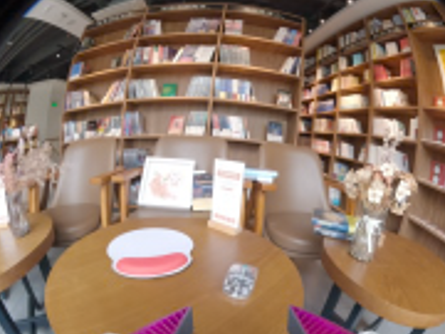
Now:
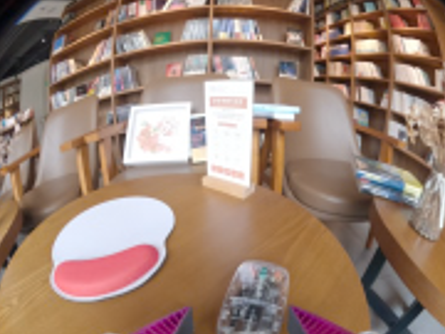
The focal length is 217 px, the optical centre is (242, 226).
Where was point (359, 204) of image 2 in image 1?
[317, 244]
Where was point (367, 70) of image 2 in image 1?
[348, 125]
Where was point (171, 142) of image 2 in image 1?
[177, 192]
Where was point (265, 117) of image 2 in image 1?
[251, 179]
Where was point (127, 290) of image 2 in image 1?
[171, 273]
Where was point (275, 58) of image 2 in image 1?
[265, 118]
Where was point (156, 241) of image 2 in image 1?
[185, 252]
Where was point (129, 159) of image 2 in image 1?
[142, 201]
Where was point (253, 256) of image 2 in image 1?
[239, 262]
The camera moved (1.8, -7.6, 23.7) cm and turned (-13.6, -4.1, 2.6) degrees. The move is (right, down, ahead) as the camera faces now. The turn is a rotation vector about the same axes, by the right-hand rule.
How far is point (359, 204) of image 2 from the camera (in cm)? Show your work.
Match in image 1: (317, 244)
Lens distortion: too large to triangulate
Estimated depth: about 64.4 cm
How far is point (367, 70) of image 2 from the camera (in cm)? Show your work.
Match in image 1: (348, 125)
Lens distortion: too large to triangulate
Estimated depth: about 182.7 cm
